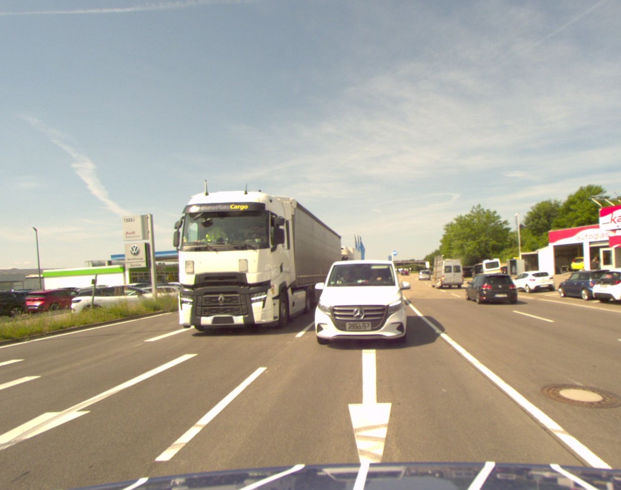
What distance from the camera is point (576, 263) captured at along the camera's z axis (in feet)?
113

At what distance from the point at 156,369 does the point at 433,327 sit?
7.04m

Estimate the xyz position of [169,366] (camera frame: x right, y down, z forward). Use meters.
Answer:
(-2.56, 2.30, 7.20)

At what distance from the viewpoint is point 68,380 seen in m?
6.73

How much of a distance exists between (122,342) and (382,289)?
7062 millimetres

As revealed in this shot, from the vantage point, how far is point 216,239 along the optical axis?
1097 centimetres

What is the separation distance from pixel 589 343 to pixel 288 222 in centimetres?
856

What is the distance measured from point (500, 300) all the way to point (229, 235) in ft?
36.1

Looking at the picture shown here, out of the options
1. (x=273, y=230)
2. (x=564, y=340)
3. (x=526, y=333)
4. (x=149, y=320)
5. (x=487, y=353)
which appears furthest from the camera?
(x=149, y=320)

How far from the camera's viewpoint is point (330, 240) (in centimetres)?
1982

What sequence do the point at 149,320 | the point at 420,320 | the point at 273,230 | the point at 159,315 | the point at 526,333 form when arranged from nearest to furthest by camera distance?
the point at 526,333
the point at 273,230
the point at 420,320
the point at 149,320
the point at 159,315

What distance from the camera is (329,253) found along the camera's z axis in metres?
19.3

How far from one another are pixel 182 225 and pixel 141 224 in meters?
10.5

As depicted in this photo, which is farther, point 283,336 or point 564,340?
point 283,336

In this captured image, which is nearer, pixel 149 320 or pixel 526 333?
pixel 526 333

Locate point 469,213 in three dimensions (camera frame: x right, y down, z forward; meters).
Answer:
(28.78, -5.73, 63.39)

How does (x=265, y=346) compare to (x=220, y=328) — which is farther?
(x=220, y=328)

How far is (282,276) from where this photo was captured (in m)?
10.7

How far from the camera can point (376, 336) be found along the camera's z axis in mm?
6665

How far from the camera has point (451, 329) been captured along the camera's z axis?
31.0 ft

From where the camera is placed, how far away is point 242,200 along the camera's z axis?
10097 mm

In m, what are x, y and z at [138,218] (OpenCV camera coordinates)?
(-8.18, -1.17, 19.88)

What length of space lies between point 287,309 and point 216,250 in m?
2.80
